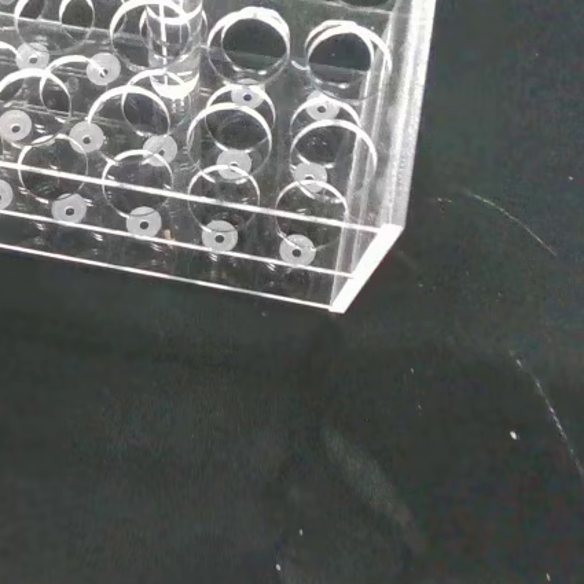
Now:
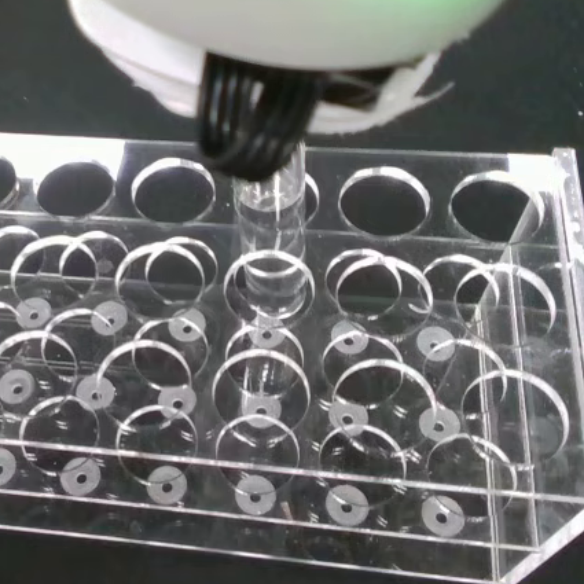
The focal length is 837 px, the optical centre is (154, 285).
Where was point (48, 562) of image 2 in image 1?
out of view
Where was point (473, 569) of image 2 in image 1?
[316, 294]
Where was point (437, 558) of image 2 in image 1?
[289, 283]
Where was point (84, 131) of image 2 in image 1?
out of view
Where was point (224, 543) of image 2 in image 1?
[113, 260]
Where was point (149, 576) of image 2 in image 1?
[47, 281]
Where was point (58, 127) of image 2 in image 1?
out of view
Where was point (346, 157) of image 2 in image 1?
out of view
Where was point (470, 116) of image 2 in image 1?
out of view
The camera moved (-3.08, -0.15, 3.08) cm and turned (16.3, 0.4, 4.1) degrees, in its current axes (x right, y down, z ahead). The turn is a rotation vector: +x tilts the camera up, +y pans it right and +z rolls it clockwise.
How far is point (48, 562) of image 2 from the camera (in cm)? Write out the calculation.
In image 1: out of view, so can't triangulate
Depth ≈ 22.2 cm
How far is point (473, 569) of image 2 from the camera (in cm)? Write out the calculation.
In image 1: (316, 294)
Lens distortion: small
With the camera's turn undone = (316, 294) rotated by (-16.3, -0.4, -4.1) degrees = (326, 527)
Parallax in x = 326 - 473 = -147 px
Pixels from centre = 326 - 154 = 172 px
Depth = (focal length × move right - pixels from centre × move ahead) / parallax = (837 × (-3.08) - 172 × 3.08) / (-147) = (-2577.96 - 529.76) / (-147) = -3107.72 / (-147) = 21.1 cm
